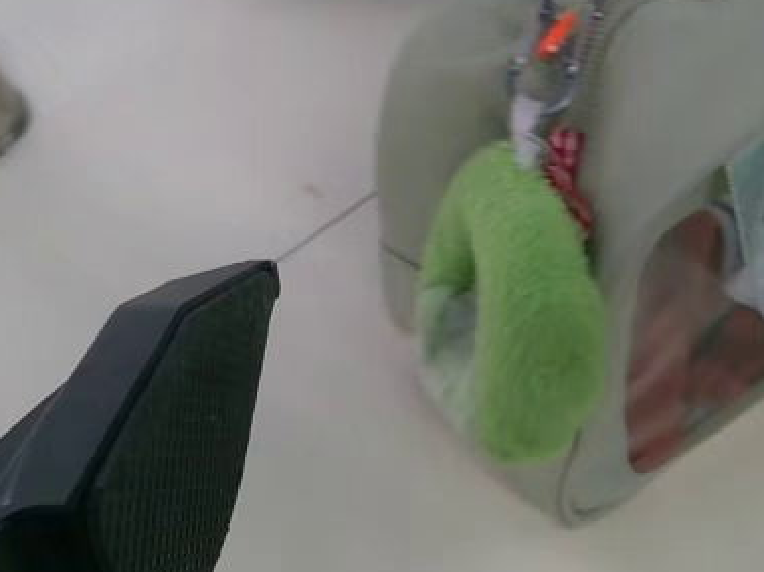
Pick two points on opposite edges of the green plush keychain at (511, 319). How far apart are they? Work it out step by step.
Physical size ≈ 6.3 cm
Edges: (463, 167), (555, 455)
Apparent size = √((555 - 463)² + (455 - 167)²) = 302 px
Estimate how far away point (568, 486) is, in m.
0.221
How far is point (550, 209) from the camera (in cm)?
15.4
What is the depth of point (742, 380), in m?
0.249
